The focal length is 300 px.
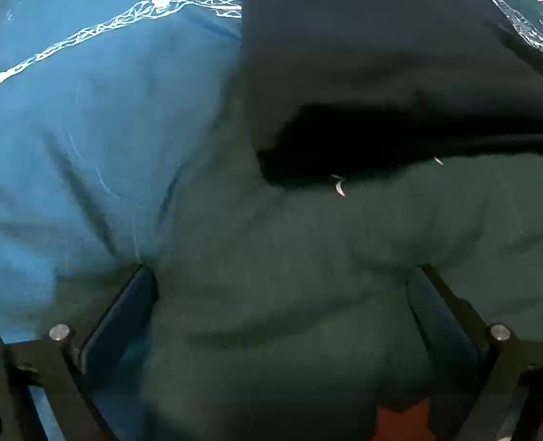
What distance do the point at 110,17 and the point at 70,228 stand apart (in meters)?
0.195

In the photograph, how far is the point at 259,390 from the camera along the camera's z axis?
0.080 metres

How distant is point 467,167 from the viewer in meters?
0.110

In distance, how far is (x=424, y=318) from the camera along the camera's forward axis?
8.4cm

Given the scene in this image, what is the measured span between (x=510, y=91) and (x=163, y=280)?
0.178 meters

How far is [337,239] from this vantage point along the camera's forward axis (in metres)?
0.099

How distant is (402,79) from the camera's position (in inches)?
4.06

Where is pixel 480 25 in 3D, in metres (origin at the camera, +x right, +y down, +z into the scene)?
(0.147, -0.131, 0.135)

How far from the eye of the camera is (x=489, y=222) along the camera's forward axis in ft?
0.322

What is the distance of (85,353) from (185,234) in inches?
2.08

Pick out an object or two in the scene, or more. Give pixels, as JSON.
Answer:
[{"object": "red star", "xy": [402, 440]}]

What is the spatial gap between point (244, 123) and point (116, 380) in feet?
0.370

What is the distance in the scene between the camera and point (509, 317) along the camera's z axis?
8.0cm

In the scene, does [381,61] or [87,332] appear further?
[381,61]

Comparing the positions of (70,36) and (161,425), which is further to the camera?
(70,36)

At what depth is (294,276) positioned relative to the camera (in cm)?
9.4

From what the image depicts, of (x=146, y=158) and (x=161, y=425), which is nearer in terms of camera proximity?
(x=161, y=425)

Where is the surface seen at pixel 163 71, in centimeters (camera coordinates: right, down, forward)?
(-5.9, -7.9, 13.7)
